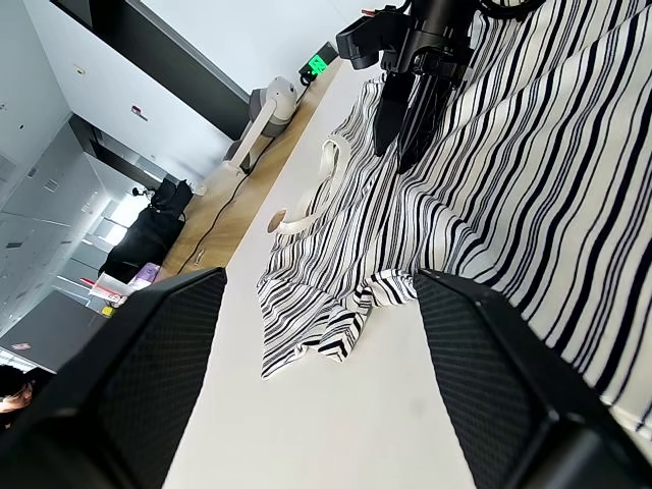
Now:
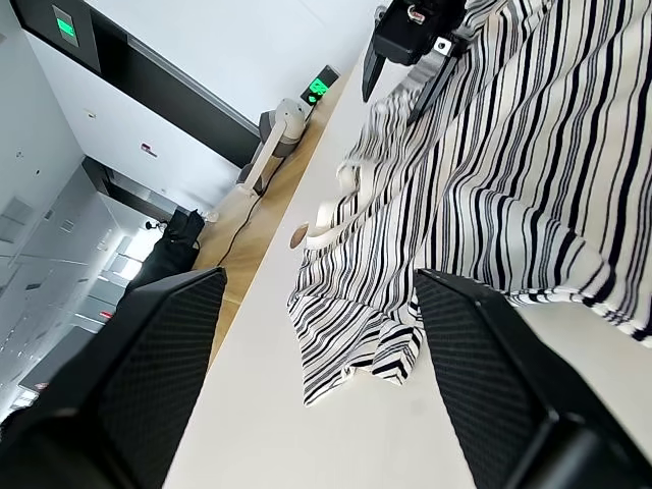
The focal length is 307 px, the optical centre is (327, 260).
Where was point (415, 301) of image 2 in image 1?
[359, 289]
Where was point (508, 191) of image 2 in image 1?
[446, 200]
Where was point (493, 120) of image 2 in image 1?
[450, 133]
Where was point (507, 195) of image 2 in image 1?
[444, 203]
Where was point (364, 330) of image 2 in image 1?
[318, 314]
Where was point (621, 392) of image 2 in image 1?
hidden
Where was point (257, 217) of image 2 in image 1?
[242, 196]
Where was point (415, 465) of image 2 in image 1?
[339, 430]
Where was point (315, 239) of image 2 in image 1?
[289, 225]
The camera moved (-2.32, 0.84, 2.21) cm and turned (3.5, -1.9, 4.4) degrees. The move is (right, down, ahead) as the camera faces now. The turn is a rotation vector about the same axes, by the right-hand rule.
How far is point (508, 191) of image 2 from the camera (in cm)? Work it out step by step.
Match in image 1: (446, 200)
Lens distortion: small
Without the rotation = (446, 200) rotated by (-3.5, 1.9, -4.4) degrees = (452, 209)
Disparity in x = 452 − 508 = -56 px
Pixels from centre = 452 − 327 = 125 px
Depth = (focal length × move right − pixels from centre × move ahead) / disparity = (307 × (-2.32) − 125 × 2.21) / (-56) = (-712.24 − 276.25) / (-56) = -988.49 / (-56) = 17.7 cm
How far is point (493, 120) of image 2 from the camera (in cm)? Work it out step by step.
Match in image 1: (450, 133)
Lens distortion: small
Without the rotation = (450, 133) rotated by (-3.5, 1.9, -4.4) degrees = (449, 144)
Disparity in x = 449 − 493 = -44 px
Pixels from centre = 449 − 327 = 122 px
Depth = (focal length × move right − pixels from centre × move ahead) / disparity = (307 × (-2.32) − 122 × 2.21) / (-44) = (-712.24 − 269.62) / (-44) = -981.86 / (-44) = 22.3 cm
